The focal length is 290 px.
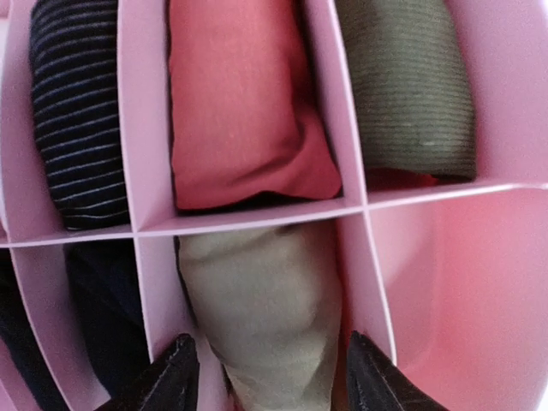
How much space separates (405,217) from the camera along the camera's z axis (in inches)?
5.27

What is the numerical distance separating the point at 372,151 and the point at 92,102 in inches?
3.63

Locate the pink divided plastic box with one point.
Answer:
(258,220)

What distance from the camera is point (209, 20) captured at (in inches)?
3.12

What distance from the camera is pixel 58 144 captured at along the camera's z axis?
0.276 feet

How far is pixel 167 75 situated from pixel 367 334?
11.1cm

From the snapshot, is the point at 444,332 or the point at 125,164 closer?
the point at 125,164

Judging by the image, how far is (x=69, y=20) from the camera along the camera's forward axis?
74 millimetres

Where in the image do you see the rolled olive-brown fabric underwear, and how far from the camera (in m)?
(265,316), 0.089 m

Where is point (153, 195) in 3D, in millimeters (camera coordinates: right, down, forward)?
(-35, -2, 81)

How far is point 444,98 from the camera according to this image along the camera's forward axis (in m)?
0.073

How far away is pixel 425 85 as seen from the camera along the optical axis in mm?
72

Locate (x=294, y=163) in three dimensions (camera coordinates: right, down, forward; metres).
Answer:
(0.007, -0.011, 0.083)

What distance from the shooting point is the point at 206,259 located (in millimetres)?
88

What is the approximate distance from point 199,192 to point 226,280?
2.9 cm

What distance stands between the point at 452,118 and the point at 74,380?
0.561ft

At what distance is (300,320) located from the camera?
0.291ft

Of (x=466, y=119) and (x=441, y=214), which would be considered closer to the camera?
(x=466, y=119)
